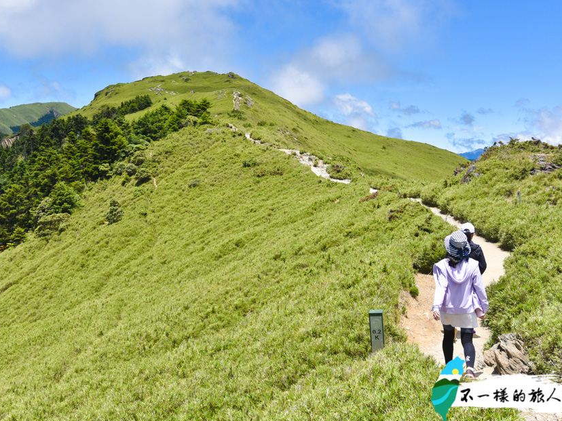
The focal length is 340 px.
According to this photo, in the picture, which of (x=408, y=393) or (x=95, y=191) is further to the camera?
(x=95, y=191)

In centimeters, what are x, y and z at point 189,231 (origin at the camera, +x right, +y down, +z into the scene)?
(-858, 192, 3091)

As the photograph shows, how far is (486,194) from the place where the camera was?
20.1 meters

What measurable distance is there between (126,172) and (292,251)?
38522 millimetres

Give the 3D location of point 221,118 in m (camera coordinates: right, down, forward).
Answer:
(-11.93, -18.35, 65.99)

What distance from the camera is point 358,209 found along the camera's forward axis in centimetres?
2184

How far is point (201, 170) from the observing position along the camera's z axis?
4243 centimetres

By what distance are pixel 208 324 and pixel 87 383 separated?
5.10 metres

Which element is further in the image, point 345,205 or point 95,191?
point 95,191

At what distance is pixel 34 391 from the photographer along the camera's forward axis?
14.3 metres

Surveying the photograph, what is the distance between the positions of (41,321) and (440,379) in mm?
29625

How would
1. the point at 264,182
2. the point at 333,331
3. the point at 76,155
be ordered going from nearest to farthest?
the point at 333,331 < the point at 264,182 < the point at 76,155

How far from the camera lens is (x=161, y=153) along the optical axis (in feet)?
163

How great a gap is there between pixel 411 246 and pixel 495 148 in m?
17.1

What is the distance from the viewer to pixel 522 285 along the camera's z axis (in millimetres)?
10034

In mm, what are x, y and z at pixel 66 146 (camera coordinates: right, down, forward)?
(-45595, -13575, 68328)

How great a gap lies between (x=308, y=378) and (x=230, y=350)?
374 cm

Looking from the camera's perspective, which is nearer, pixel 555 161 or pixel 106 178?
pixel 555 161

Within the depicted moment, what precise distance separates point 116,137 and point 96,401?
53.8m

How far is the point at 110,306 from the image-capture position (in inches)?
878

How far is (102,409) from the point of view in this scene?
1047 cm

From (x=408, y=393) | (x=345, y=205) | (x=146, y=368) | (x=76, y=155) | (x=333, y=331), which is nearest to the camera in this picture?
(x=408, y=393)

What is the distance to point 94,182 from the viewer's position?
53696mm
